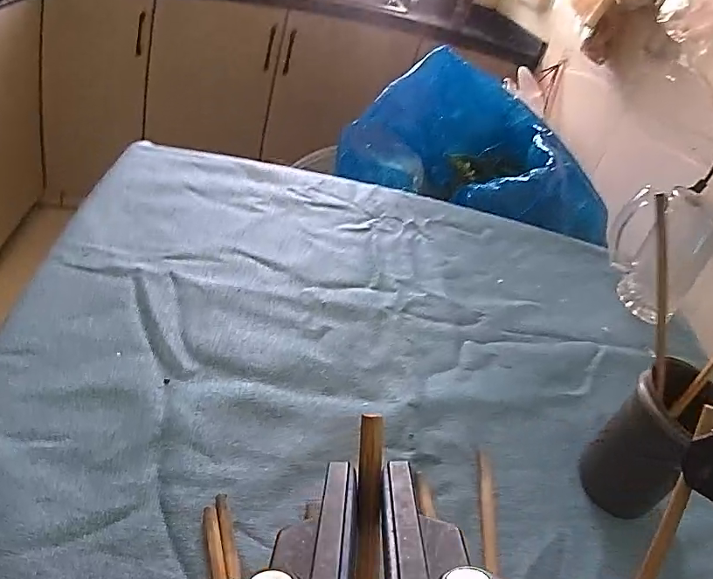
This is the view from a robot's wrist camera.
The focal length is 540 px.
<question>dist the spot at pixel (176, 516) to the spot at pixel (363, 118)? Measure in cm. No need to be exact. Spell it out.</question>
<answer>Sixty-four centimetres</answer>
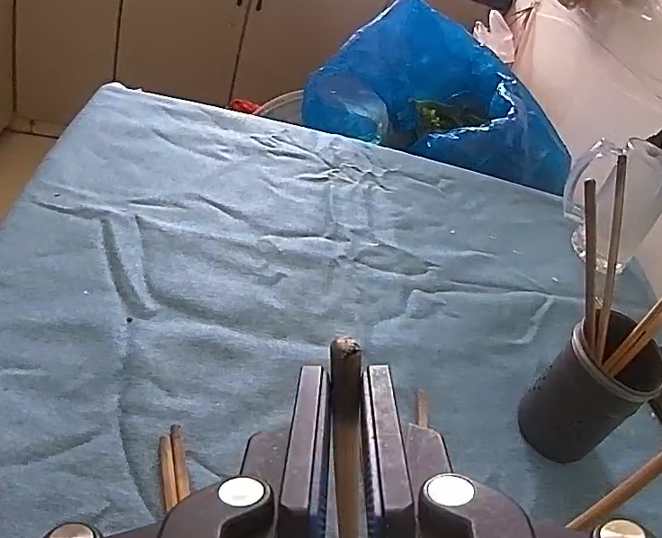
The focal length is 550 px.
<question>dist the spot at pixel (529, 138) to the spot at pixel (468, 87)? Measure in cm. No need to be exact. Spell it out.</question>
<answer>Seventeen centimetres</answer>
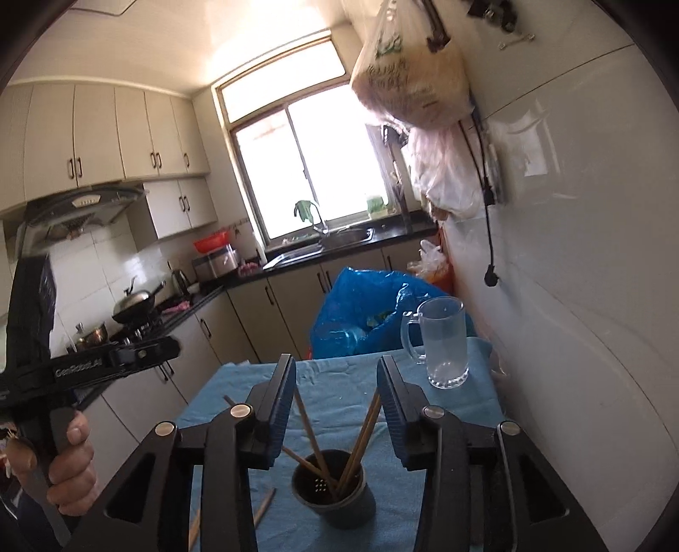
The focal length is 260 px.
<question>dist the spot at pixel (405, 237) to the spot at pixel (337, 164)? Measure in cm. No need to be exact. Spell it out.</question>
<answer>Ninety-four centimetres</answer>
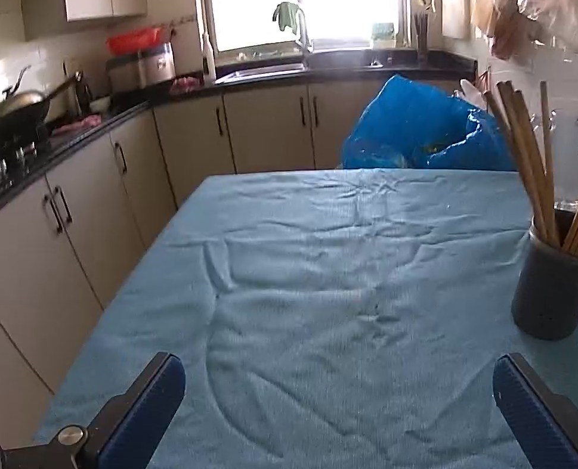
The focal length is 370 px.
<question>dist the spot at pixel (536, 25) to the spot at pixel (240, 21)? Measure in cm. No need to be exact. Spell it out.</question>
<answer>One hundred sixty-nine centimetres</answer>
